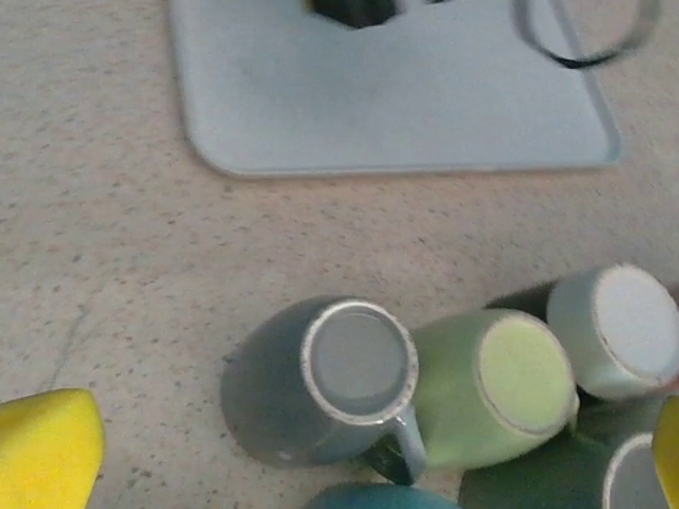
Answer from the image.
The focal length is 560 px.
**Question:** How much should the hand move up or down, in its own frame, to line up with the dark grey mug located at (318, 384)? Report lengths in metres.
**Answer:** down: 0.087

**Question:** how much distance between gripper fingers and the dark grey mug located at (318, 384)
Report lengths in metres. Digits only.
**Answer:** 0.134

